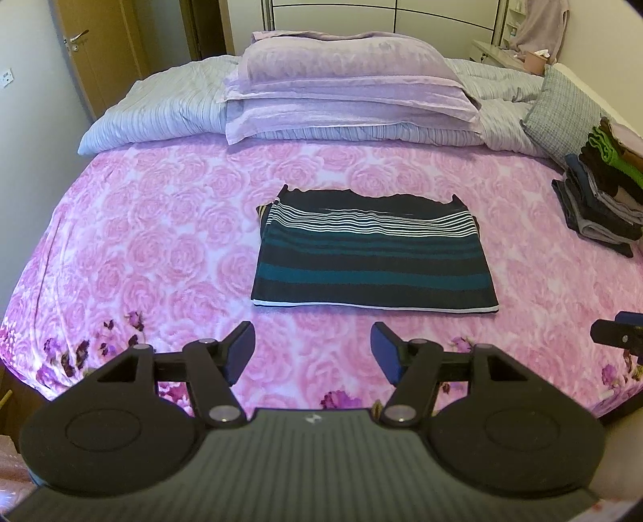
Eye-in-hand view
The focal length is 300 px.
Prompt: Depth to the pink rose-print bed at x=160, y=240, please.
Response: 616 mm

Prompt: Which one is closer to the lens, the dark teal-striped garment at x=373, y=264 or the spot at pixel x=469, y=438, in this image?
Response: The spot at pixel x=469, y=438

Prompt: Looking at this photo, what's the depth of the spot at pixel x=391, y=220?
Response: 616 mm

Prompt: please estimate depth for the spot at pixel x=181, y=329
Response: 478 mm

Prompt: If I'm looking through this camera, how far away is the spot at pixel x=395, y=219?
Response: 619 mm

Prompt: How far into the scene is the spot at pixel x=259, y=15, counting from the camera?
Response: 1566 mm

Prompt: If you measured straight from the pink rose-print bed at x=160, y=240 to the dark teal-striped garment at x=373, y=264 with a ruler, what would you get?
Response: 467 mm

